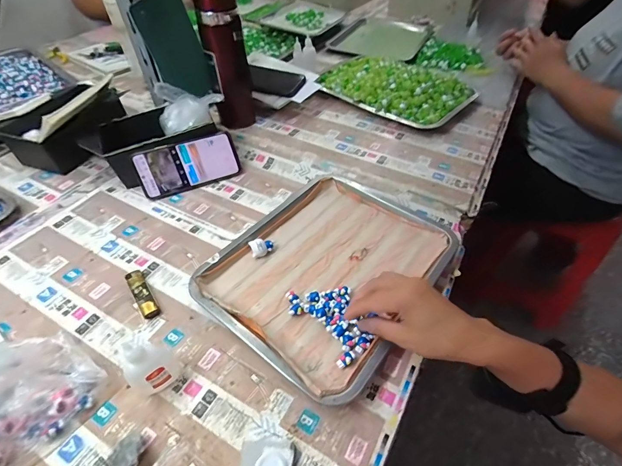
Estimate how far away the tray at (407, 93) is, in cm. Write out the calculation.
Opposite edges: (319, 76), (464, 107)
Real size across the view ~ 33.4 cm
Size in the image = sqrt((464 - 319)**2 + (107 - 76)**2) = 148 px
Focal length ~ 330 px
Distance from the camera = focal length * real size / size in the image = 330 * 33.4 / 148 = 74.5 cm
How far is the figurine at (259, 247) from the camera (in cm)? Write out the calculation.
Opposite edges: (251, 251), (273, 242)
Real size across the view ~ 3.4 cm
Size in the image = sqrt((273 - 251)**2 + (251 - 242)**2) = 24 px
Distance from the camera = focal length * real size / size in the image = 330 * 3.4 / 24 = 46.8 cm
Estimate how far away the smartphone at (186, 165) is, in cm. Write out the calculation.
Opposite edges: (138, 178), (235, 149)
Real size across the view ~ 17.5 cm
Size in the image = sqrt((235 - 138)**2 + (178 - 149)**2) = 101 px
Distance from the camera = focal length * real size / size in the image = 330 * 17.5 / 101 = 57.2 cm
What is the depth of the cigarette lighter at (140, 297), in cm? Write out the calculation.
Opposite edges: (132, 271), (153, 318)
Real size across the view ~ 6.8 cm
Size in the image = sqrt((153 - 132)**2 + (318 - 271)**2) = 51 px
Distance from the camera = focal length * real size / size in the image = 330 * 6.8 / 51 = 44.0 cm
